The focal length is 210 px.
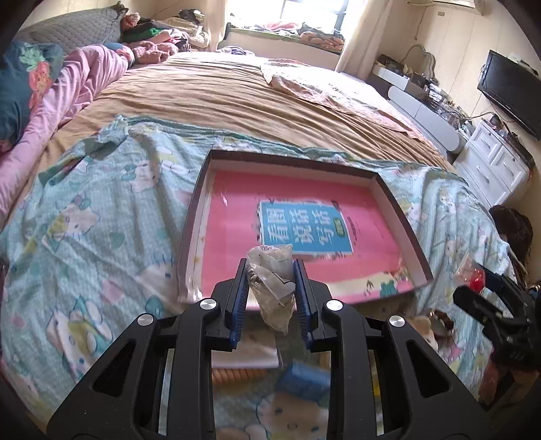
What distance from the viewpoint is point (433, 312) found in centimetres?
19.3

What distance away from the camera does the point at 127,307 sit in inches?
6.15

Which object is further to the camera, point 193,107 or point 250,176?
point 193,107

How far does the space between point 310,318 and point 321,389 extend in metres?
0.120

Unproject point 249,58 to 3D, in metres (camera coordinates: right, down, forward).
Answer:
(-0.140, -1.070, 1.111)

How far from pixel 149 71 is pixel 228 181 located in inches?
37.71

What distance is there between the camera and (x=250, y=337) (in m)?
0.167

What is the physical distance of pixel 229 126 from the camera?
428 millimetres

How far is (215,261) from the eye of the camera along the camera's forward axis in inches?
8.53

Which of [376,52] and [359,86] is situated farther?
[376,52]

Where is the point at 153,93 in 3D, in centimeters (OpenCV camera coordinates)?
(-38.0, -39.6, 51.1)

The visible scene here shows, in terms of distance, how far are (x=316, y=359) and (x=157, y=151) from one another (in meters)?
0.372

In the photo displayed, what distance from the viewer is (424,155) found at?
0.579 meters

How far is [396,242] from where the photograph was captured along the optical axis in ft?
0.935

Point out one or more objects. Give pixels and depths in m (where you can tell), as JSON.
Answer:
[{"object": "shallow dark-rimmed box", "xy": [194, 217], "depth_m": 0.225}, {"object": "tan blanket", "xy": [237, 98], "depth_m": 0.536}, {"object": "blue label", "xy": [304, 230], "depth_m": 0.265}, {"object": "small crumpled clear bag", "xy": [272, 288]}]

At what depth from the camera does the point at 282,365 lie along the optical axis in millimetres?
158

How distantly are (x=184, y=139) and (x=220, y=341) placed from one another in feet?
1.297

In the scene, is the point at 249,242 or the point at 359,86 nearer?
the point at 249,242
